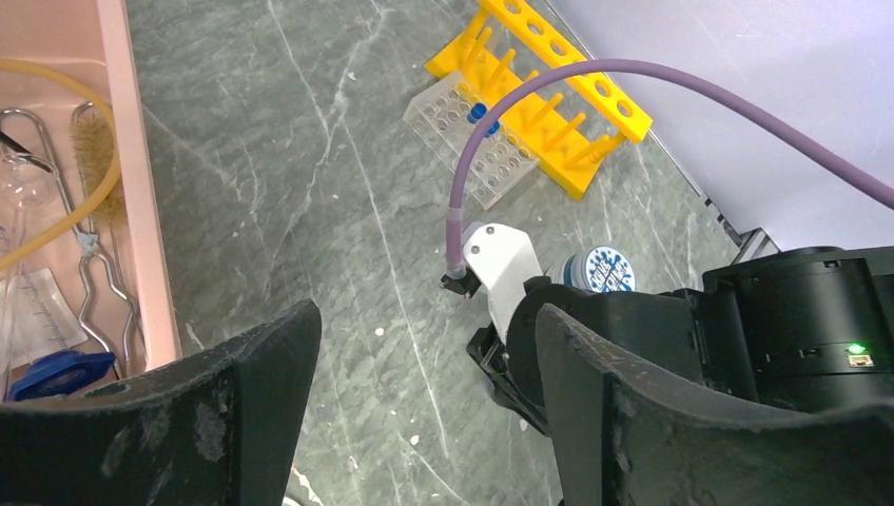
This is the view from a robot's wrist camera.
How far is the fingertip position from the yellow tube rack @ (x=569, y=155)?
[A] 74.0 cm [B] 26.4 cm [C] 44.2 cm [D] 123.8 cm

[C]

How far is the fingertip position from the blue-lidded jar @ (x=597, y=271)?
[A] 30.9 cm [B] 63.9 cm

[A]

